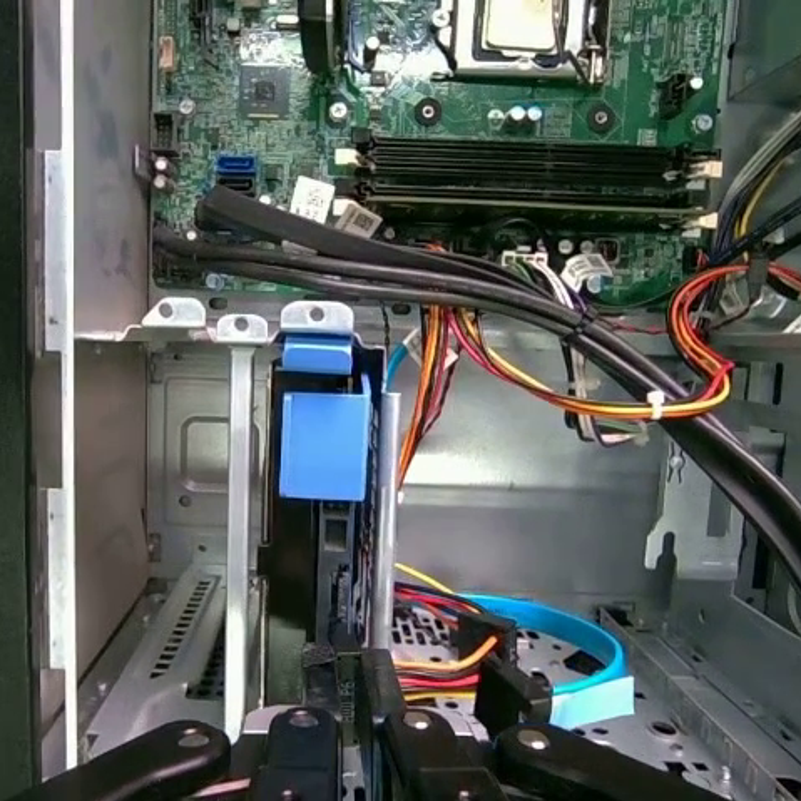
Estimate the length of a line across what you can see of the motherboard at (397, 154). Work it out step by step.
Actual size ≈ 23.7 cm
Opposite edges: (153, 154), (714, 154)
Apparent size = 714 - 153 = 561 px
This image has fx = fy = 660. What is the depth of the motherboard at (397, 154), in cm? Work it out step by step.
Depth = focal length · actual size / apparent size = 660 · 23.7 / 561 = 27.9 cm
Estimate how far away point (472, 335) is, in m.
0.236
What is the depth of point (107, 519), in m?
0.253
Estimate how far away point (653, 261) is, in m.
0.291
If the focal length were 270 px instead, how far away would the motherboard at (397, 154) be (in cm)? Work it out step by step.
Depth = focal length · actual size / apparent size = 270 · 23.7 / 561 = 11.4 cm
